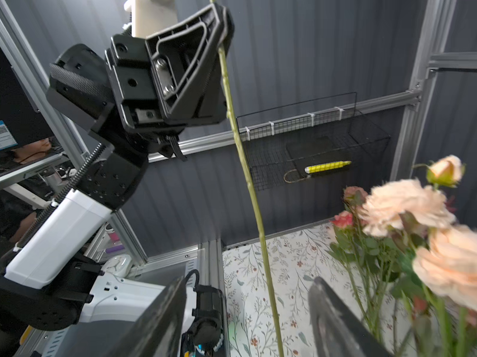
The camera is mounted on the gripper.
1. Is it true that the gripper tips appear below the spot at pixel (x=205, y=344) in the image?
No
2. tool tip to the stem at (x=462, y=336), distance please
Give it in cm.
Approx. 21.0 centimetres
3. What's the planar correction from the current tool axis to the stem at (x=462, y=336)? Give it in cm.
18.1 centimetres right, 10.3 centimetres down
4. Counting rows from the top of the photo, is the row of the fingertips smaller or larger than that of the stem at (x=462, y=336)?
Smaller
